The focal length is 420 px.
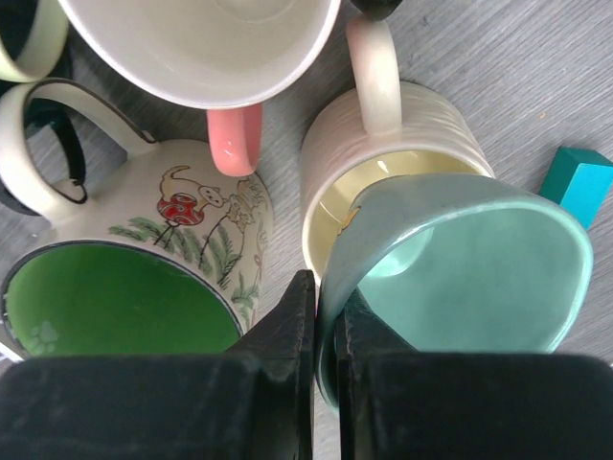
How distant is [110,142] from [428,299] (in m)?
0.203

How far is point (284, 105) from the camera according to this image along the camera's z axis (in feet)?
0.774

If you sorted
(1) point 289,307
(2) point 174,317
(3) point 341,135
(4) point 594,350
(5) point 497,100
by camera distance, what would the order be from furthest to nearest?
(4) point 594,350
(2) point 174,317
(5) point 497,100
(3) point 341,135
(1) point 289,307

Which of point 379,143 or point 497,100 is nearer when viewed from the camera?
point 379,143

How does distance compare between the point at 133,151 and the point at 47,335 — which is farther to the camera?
the point at 133,151

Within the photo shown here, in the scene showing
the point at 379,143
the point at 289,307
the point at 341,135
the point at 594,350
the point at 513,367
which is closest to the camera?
the point at 513,367

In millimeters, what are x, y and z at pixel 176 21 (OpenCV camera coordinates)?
(-48, -77, 157)

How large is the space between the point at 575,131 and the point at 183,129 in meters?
0.229

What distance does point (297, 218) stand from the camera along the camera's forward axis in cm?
27.5

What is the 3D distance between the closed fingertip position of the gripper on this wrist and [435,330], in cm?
5.0

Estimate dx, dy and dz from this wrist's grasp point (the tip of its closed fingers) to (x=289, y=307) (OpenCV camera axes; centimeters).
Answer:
(-1.2, 0.0, -4.0)

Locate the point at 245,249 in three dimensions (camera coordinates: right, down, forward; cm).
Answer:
(-2.9, 1.0, 20.2)

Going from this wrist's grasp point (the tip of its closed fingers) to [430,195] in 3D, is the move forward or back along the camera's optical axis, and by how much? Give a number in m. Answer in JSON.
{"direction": "back", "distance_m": 0.033}

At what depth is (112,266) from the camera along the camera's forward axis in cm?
25.7

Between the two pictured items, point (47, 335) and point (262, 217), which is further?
point (262, 217)

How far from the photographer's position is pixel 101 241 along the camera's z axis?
0.518 ft

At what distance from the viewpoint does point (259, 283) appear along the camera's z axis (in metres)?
0.211

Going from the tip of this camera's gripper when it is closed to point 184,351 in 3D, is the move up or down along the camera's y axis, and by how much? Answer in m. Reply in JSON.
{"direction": "down", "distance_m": 0.048}

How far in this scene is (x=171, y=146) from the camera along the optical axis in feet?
0.779

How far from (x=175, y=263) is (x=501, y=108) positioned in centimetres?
19.2

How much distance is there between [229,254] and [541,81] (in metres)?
0.191

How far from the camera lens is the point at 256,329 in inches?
3.73

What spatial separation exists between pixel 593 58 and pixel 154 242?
23.8 cm

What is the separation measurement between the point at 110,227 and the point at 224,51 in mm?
81

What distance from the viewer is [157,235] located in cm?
16.6

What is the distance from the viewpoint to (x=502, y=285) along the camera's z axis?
0.497 ft

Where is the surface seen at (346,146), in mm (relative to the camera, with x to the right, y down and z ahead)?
(17, -35, 172)
